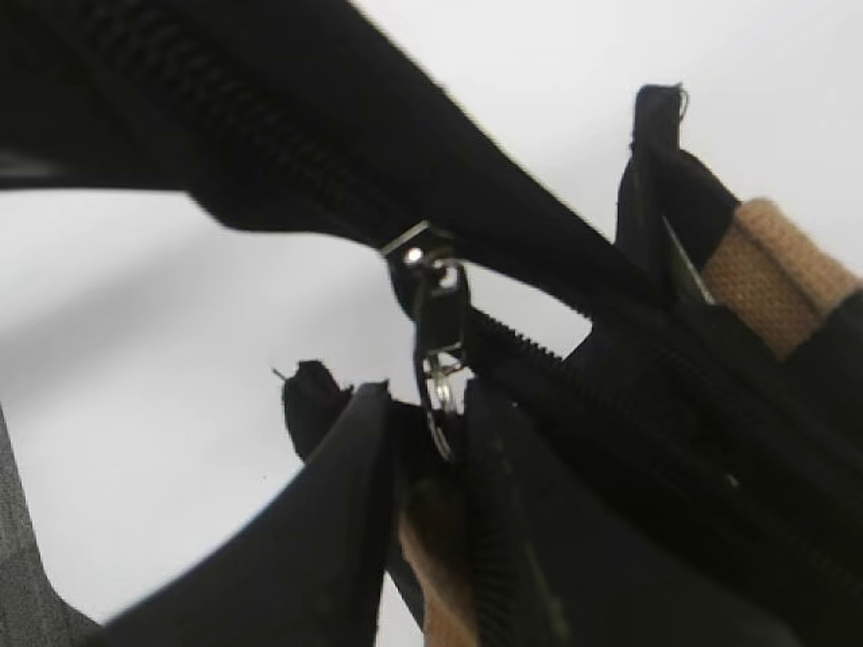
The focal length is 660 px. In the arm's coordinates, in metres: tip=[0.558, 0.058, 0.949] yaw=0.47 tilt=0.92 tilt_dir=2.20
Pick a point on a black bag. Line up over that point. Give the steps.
Black bag: pixel (654, 485)
Where the gripper would land: (508, 553)
Gap right in the image ≈ 0.039 m
Gap up in the image ≈ -0.010 m, ignoring height (the point only appears above the landing spot because of the viewpoint)
Image right, in the arm's axes = (cos(yaw), sin(yaw)) = (cos(0.47), sin(0.47)) = (0.892, 0.453)
Image up, in the arm's axes = (-sin(yaw), cos(yaw)) = (-0.453, 0.892)
Move = gap right × image right + gap up × image up = 0.039 × (0.892, 0.453) + (-0.010) × (-0.453, 0.892) = (0.039, 0.009) m
Target = tip + move = (0.558, 0.058) + (0.039, 0.009) = (0.597, 0.067) m
Distance to move = √(0.039² + 0.009²) = 0.040 m
Already lined up (within 0.02 m)? 0.040 ≥ 0.02, so no
